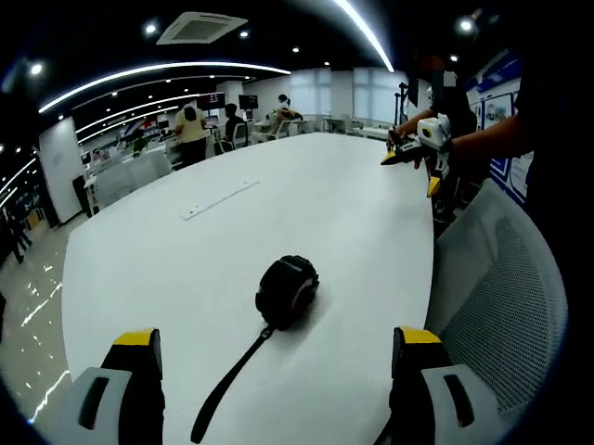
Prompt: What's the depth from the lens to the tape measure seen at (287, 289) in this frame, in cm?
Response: The tape measure seen at (287, 289) sits about 21.3 cm away.

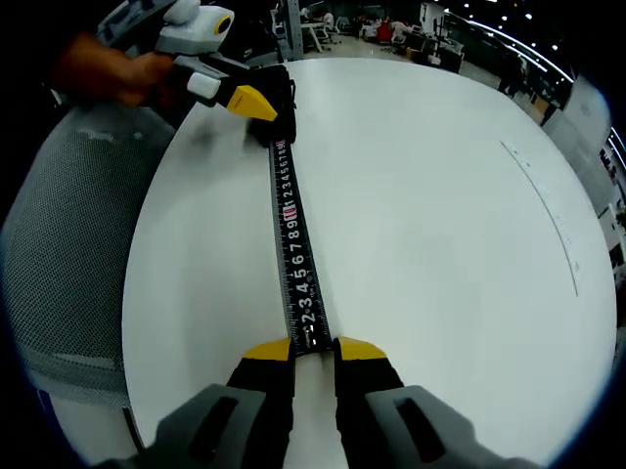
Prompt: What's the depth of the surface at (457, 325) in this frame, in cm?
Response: The surface at (457, 325) sits about 12.3 cm away.

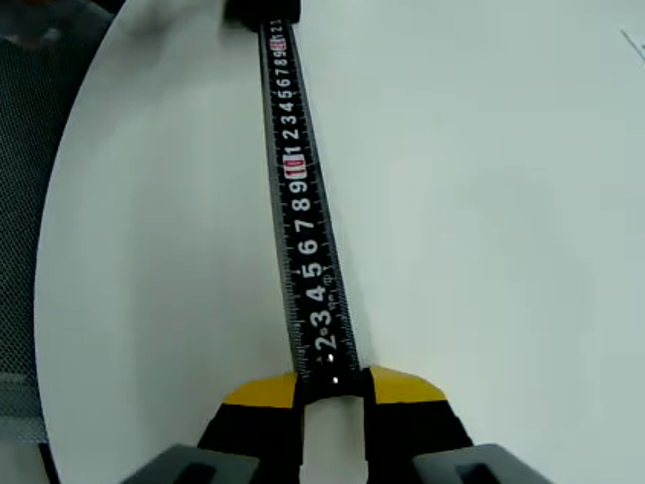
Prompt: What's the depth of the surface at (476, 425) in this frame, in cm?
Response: The surface at (476, 425) sits about 11.7 cm away.

